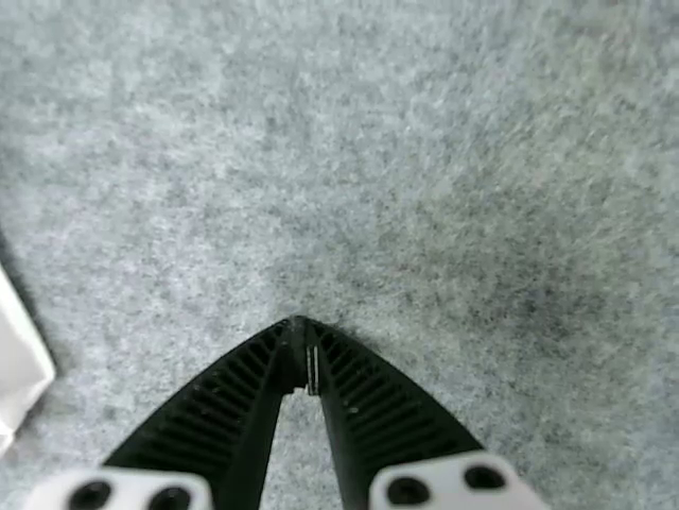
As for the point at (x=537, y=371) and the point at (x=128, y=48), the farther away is the point at (x=537, y=371).
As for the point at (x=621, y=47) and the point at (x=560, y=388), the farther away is the point at (x=560, y=388).
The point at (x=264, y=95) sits 98 mm from the camera.
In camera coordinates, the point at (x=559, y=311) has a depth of 113 mm.
